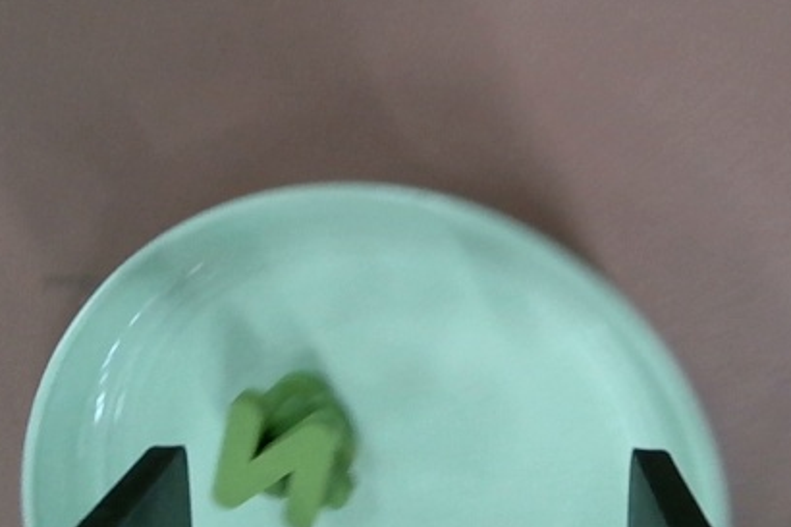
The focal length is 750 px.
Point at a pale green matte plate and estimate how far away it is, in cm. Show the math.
Location: (502, 385)
Opposite edges: (29, 424), (705, 424)
Size in the image = 705 - 29 = 676 px
Actual size ≈ 18.5 cm
Depth = focal length × actual size / size in the image = 750 × 18.5 / 676 = 20.5 cm
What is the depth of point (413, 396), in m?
0.222
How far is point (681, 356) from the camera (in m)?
0.215
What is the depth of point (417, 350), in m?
0.219
